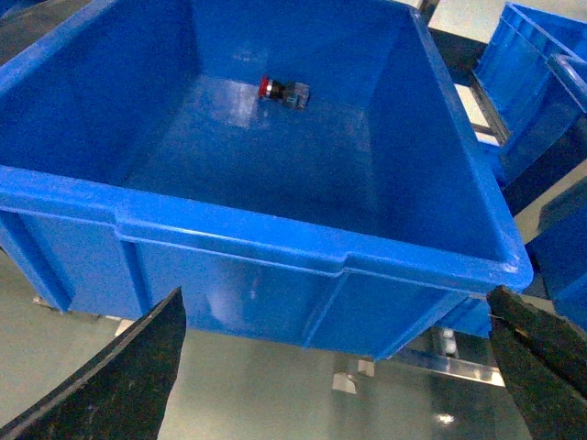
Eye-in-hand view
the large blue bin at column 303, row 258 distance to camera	7.8 in
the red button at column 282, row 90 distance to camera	23.5 in
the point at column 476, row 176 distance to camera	10.9 in
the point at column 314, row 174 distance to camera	20.1 in
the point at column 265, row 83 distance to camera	23.2 in
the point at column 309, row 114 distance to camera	23.5 in
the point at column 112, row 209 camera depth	7.4 in
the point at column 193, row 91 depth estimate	22.6 in
